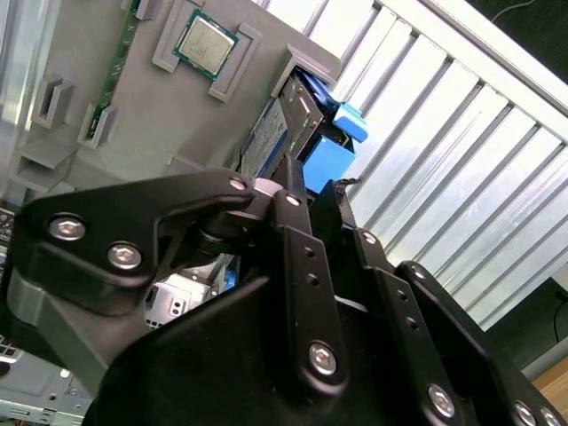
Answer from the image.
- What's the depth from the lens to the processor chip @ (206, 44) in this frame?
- 263 mm
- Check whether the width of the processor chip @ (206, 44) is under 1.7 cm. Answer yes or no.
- no
